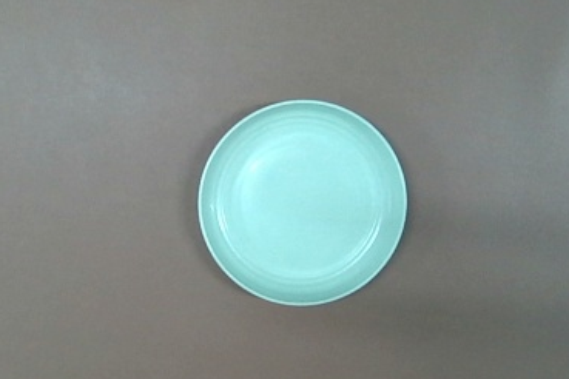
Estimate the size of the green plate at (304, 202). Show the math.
True size: about 19.9 cm
Edges: (199, 202), (406, 202)
Apparent size = 406 - 199 = 207 px
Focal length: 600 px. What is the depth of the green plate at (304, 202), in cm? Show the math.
Distance = focal length * true size / apparent size = 600 * 19.9 / 207 = 57.7 cm
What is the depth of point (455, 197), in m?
0.593
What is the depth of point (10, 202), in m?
0.624
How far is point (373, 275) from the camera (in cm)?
57.8
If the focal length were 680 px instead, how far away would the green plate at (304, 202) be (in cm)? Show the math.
Distance = focal length * true size / apparent size = 680 * 19.9 / 207 = 65.4 cm
